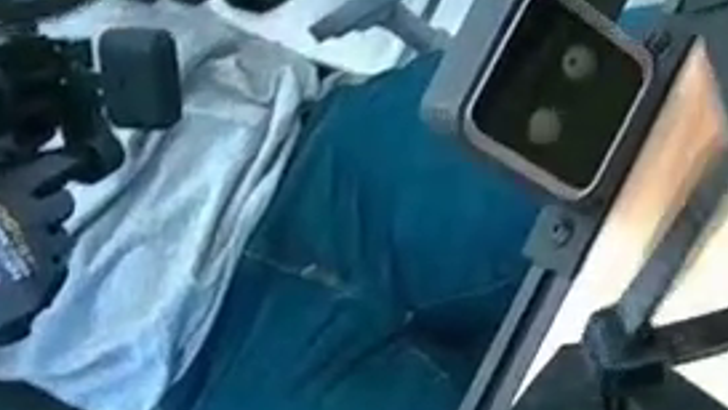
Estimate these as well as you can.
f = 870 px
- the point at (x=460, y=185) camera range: 54.0 centimetres
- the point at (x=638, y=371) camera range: 9.1 centimetres
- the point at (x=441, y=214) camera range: 55.0 centimetres
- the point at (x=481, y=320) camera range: 52.3 centimetres
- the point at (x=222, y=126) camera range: 70.7 centimetres
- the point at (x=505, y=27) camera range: 20.9 centimetres
